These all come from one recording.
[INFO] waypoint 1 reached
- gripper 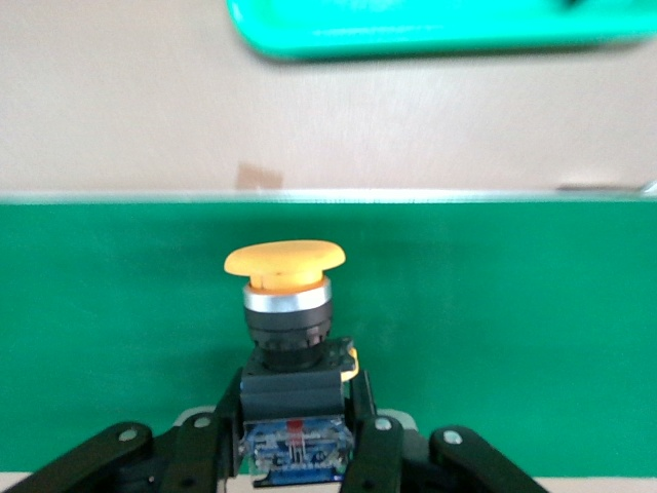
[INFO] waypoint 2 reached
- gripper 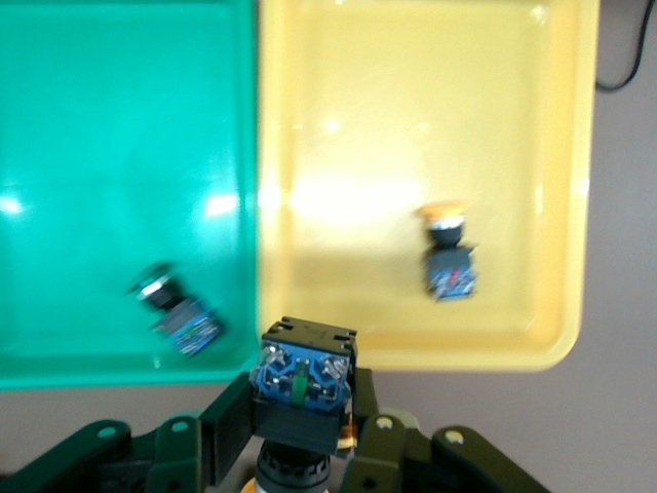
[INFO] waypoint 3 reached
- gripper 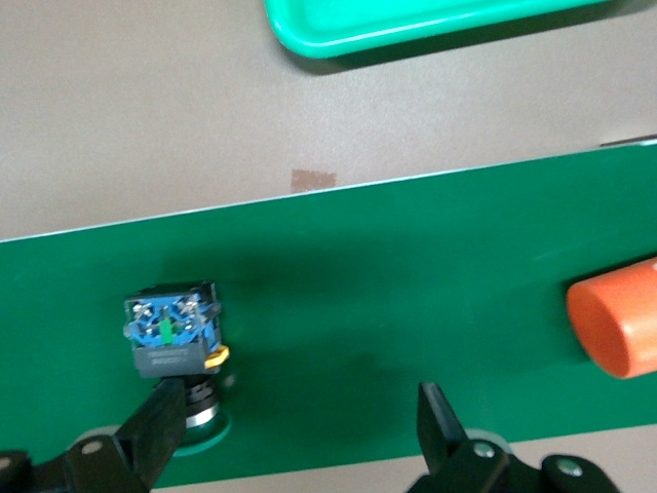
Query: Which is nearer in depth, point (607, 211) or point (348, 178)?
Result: point (607, 211)
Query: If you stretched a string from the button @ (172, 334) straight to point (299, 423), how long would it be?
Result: 0.084 meters
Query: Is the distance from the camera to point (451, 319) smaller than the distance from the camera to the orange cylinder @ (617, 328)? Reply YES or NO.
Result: NO
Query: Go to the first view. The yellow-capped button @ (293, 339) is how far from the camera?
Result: 0.128 meters
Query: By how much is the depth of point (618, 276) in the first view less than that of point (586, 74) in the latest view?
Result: 0.061 meters
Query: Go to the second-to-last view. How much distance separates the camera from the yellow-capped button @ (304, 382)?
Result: 0.141 meters
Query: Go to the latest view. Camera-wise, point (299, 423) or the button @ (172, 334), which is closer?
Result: the button @ (172, 334)
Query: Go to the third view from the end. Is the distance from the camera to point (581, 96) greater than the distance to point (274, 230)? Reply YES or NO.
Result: YES
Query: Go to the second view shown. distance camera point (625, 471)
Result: 0.364 meters
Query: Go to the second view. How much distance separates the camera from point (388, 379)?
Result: 0.354 meters
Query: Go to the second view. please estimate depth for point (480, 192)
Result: 0.346 meters
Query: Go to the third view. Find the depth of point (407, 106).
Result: 0.254 meters
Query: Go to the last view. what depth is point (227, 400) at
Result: 0.210 meters
